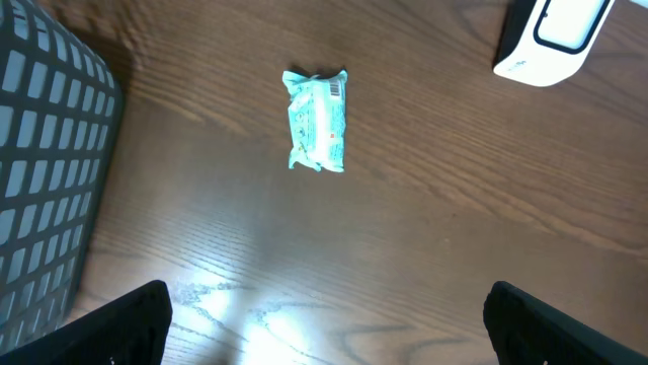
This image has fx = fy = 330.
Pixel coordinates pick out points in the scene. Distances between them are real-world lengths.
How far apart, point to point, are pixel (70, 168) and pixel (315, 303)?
Somewhere around 312 mm.
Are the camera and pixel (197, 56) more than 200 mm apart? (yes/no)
Yes.
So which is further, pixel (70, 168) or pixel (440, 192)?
The farther one is pixel (440, 192).
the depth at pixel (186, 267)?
414 mm, roughly.
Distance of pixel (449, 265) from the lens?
Pixel (449, 265) sits about 453 mm away.
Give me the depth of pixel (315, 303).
434 mm or so.
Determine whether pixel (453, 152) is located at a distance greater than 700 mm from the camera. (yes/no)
No.
